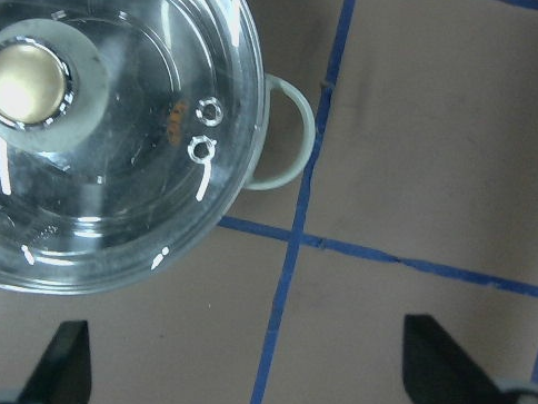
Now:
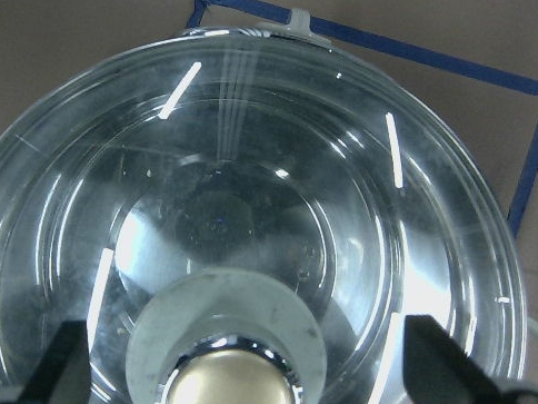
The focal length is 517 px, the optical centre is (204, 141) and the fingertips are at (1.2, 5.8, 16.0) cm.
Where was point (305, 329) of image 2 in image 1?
[91, 57]
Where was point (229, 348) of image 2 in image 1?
[29, 44]
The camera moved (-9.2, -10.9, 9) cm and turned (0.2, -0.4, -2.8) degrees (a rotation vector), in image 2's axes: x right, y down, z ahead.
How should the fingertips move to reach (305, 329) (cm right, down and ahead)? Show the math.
Same point in image 1: (91, 57)
Lens distortion: small
Without the rotation = (91, 57) rotated by (-0.2, 0.4, 2.8) degrees = (99, 54)
Parallax in y = 54 − 329 = -275 px
Pixels from centre = 54 − 141 = -87 px
Depth = (focal length × move down − pixels from centre × move ahead) / parallax = (517 × (-10.9) − (-87) × 9) / (-275) = (-5635.3 − (-783)) / (-275) = -4852.3 / (-275) = 17.6 cm
Right of the camera = (x − centre x) × depth / focal length = (305 − 204) × 17.6 / 517 = 3.4 cm
Down from the camera = (y − centre y) × depth / focal length = (329 − 141) × 17.6 / 517 = 6.4 cm
From the fingertips = (right, down, depth) − fingertips = (3.4, 6.4, 17.6) − (1.2, 5.8, 16.0) = (2.2, 0.6, 1.6) cm
If I closed now, would that point be between the fingertips? no
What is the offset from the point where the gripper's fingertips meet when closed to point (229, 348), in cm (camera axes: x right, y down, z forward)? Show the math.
Same point in image 1: (29, 44)
Lens distortion: small
Without the rotation = (29, 44) rotated by (-0.2, 0.4, 2.8) degrees = (38, 38)
Parallax in y = 38 − 348 = -310 px
Pixels from centre = 38 − 141 = -103 px
Depth = (focal length × move down − pixels from centre × move ahead) / parallax = (517 × (-10.9) − (-103) × 9) / (-310) = (-5635.3 − (-927)) / (-310) = -4708.3 / (-310) = 15.2 cm
Right of the camera = (x − centre x) × depth / focal length = (229 − 204) × 15.2 / 517 = 0.7 cm
Down from the camera = (y − centre y) × depth / focal length = (348 − 141) × 15.2 / 517 = 6.1 cm
From the fingertips = (right, down, depth) − fingertips = (0.7, 6.1, 15.2) − (1.2, 5.8, 16.0) = (-0.5, 0.3, -0.8) cm
If I closed now, would that point be between the fingertips? yes
